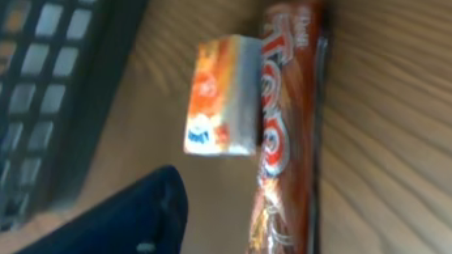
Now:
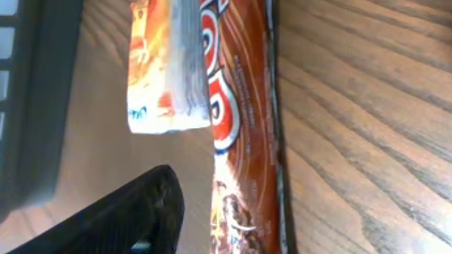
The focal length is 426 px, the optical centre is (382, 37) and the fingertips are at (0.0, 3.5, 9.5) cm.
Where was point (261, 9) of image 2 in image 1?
[315, 66]
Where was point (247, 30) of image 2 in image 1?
[304, 82]
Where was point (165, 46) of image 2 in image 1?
[229, 84]
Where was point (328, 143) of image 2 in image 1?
[358, 178]
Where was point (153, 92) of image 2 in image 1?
[215, 121]
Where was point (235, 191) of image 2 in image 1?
[280, 210]
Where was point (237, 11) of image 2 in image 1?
[298, 66]
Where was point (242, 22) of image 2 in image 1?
[301, 75]
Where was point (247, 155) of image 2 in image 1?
[292, 181]
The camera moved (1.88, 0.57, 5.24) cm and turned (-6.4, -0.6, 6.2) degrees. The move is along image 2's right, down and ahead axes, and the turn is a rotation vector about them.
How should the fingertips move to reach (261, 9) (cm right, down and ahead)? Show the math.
Same point in image 1: (315, 66)
Lens distortion: small
With the camera's turn undone = (315, 66) rotated by (6.4, 0.6, -6.2) degrees = (321, 25)
Disparity in x = 321 - 261 = 60 px
Pixels from centre = 321 - 382 = -61 px
Depth = (focal length * move right - pixels from centre * move ahead) / disparity = (426 * 1.88 - (-61) * 5.24) / 60 = (800.88 - (-319.64)) / 60 = 1120.52 / 60 = 18.7 cm
Right of the camera = (x - centre x) * depth / focal length = (261 - 382) * 18.7 / 426 = -5.3 cm
Down from the camera = (y - centre y) * depth / focal length = (9 - 37) * 18.7 / 426 = -1.2 cm
From the fingertips = (right, down, depth) - fingertips = (-5.3, -1.2, 18.7) - (0.0, 3.5, 9.5) = (-5.3, -4.7, 9.2) cm
Between the fingers? no
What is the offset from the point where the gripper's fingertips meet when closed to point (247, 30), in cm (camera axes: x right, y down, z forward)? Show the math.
Same point in image 1: (304, 82)
Lens distortion: small
With the camera's turn undone = (304, 82) rotated by (6.4, 0.6, -6.2) degrees = (312, 42)
Disparity in x = 312 - 247 = 65 px
Pixels from centre = 312 - 382 = -70 px
Depth = (focal length * move right - pixels from centre * move ahead) / disparity = (426 * 1.88 - (-70) * 5.24) / 65 = (800.88 - (-366.8)) / 65 = 1167.68 / 65 = 18.0 cm
Right of the camera = (x - centre x) * depth / focal length = (247 - 382) * 18.0 / 426 = -5.7 cm
Down from the camera = (y - centre y) * depth / focal length = (30 - 37) * 18.0 / 426 = -0.3 cm
From the fingertips = (right, down, depth) - fingertips = (-5.7, -0.3, 18.0) - (0.0, 3.5, 9.5) = (-5.7, -3.8, 8.5) cm
Between the fingers? no
